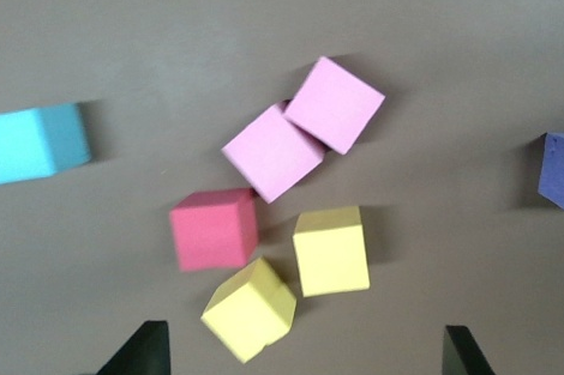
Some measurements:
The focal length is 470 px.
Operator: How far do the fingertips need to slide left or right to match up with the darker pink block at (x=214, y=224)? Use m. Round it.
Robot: 0.10m to the left
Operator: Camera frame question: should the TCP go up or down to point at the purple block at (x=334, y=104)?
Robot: Up
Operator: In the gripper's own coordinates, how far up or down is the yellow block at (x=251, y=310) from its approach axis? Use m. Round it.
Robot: 0.09m down
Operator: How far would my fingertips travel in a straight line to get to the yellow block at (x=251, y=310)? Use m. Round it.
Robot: 0.29m
